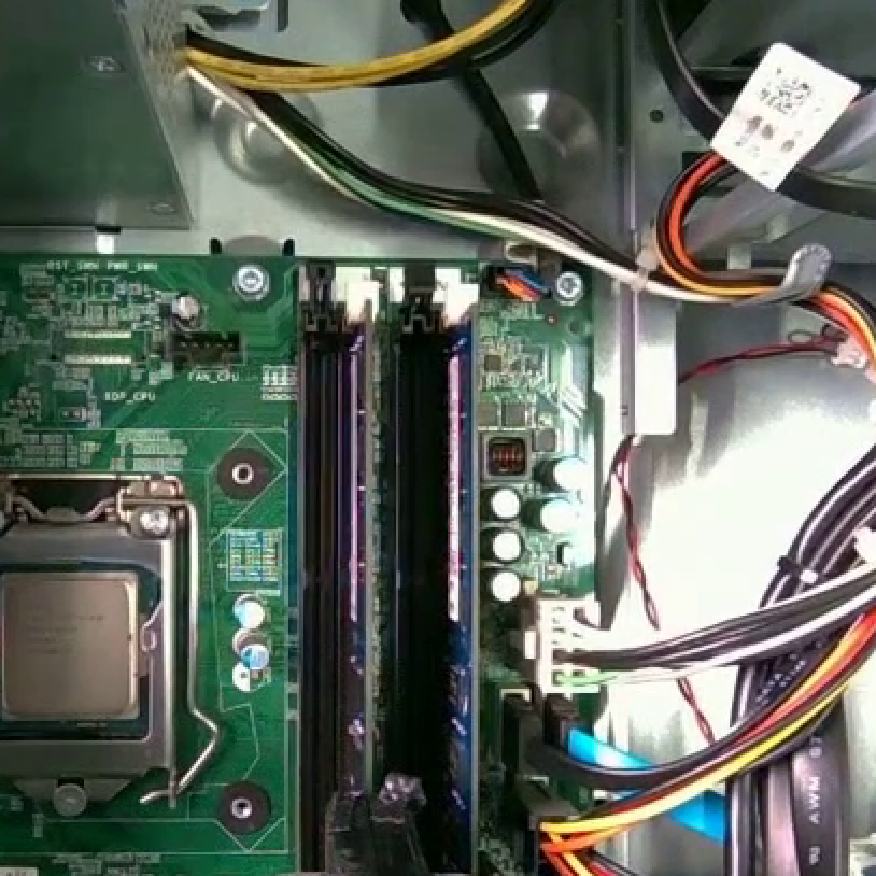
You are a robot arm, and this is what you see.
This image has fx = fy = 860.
Q1. Looking at this photo, what's the depth of the silver square processor, in cm? Write numbers in words.
A1. nineteen centimetres

Q2. what is distance of the white tag at 795,97 to the camera
Use cm. Write numbers in words.
A2. twelve centimetres

Q3. In the real world, how wide is the silver square processor, in cm? Write numbers in words.
A3. three centimetres

